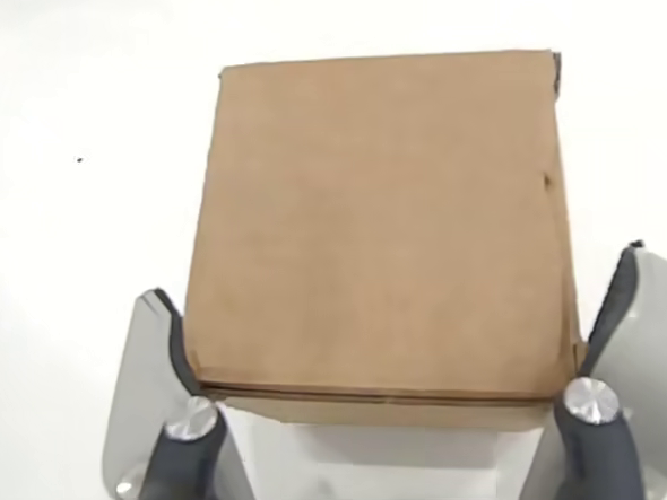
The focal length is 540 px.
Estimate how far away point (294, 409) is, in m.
0.12
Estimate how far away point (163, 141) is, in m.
0.23
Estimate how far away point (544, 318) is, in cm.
10.3
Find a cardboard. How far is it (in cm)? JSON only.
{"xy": [382, 243], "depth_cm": 11.0}
